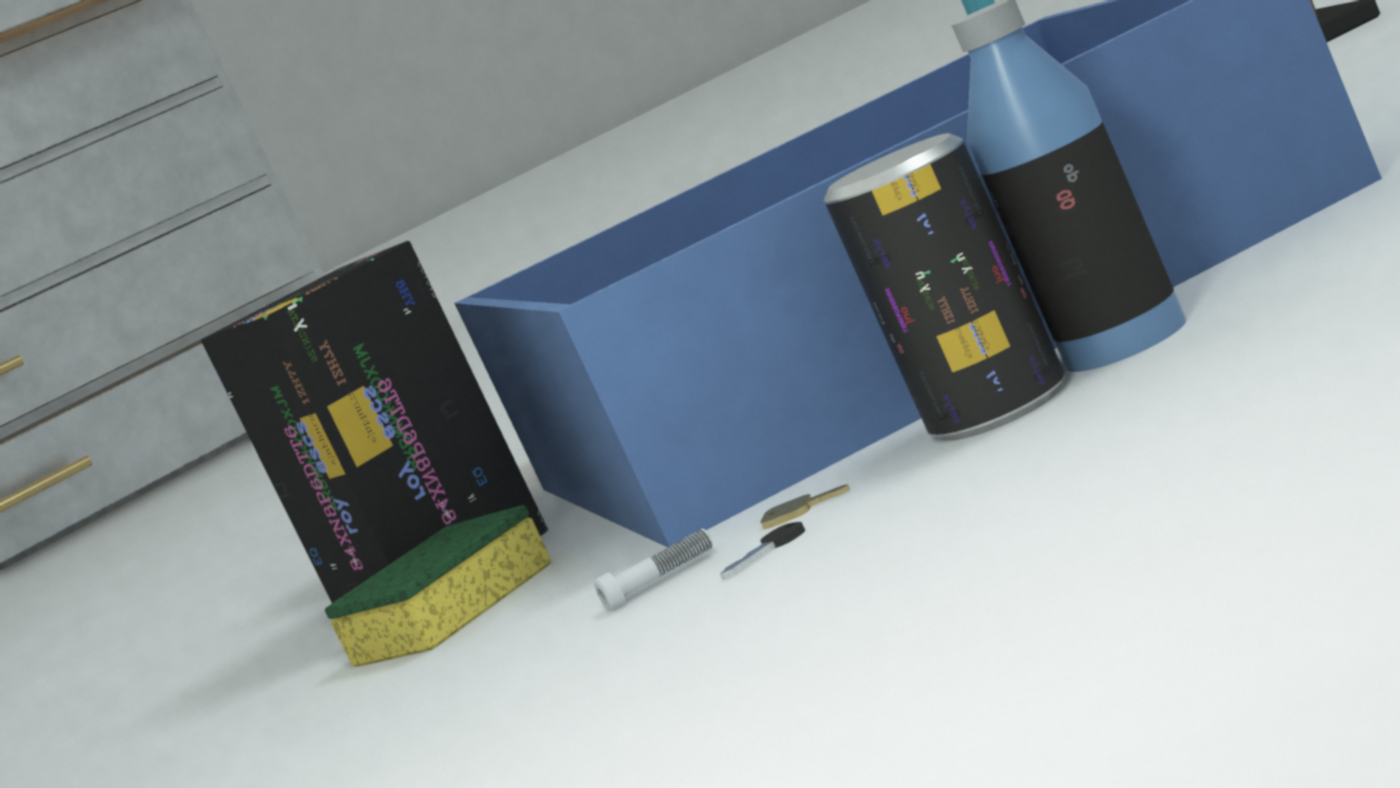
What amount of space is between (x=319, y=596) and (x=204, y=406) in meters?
1.000

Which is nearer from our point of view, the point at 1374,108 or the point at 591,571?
the point at 591,571

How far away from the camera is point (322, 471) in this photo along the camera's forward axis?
3.878ft

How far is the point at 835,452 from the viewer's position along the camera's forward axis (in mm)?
1105

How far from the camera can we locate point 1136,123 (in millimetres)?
1135

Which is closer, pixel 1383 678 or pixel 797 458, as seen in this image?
pixel 1383 678

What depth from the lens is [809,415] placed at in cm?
110.0

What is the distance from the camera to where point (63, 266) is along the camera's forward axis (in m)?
2.306

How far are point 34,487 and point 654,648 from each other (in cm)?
138.9

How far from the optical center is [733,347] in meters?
1.089

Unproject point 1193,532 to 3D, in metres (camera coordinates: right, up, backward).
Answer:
(0.161, -0.045, -0.774)

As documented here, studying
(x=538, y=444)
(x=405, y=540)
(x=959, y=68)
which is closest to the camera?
(x=405, y=540)

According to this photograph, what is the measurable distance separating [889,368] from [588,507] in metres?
0.217

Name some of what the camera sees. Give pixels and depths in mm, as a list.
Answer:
- bottle (1063, 197): 1034 mm
- key (797, 507): 1039 mm

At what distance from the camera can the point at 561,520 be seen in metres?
1.265

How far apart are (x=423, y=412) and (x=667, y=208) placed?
23.8 cm

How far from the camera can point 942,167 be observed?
3.319ft

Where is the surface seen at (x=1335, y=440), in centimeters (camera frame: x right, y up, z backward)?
(21.4, -1.6, -80.1)
